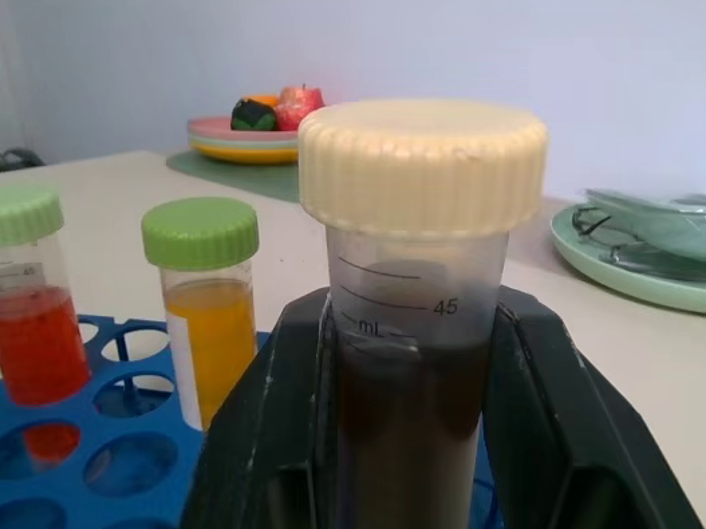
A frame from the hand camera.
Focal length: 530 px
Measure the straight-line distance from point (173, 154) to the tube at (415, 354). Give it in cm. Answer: Just about 73.3 centimetres.
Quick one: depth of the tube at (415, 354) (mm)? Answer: Its depth is about 74 millimetres.
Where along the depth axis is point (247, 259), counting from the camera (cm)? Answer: About 15.2 centimetres from the camera.
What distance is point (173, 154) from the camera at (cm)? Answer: 73.9 centimetres.
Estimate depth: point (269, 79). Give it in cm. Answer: 77.7 centimetres, roughly.
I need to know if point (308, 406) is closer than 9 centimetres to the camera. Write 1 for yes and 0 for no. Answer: 1
